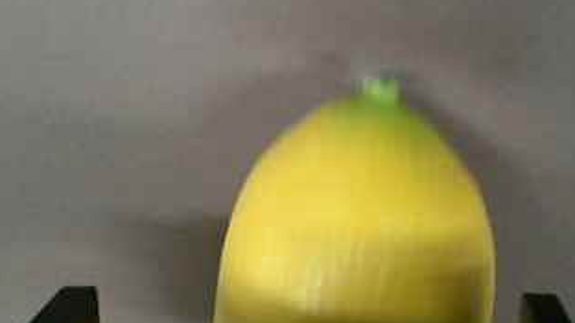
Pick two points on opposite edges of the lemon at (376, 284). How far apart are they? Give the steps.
Real size ≈ 5.9 cm
Edges: (221, 267), (492, 297)
Size in the image = √((492 − 221)² + (297 − 267)²) = 273 px
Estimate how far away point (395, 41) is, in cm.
18.7
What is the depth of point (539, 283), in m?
0.20
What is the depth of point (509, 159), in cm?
19.3
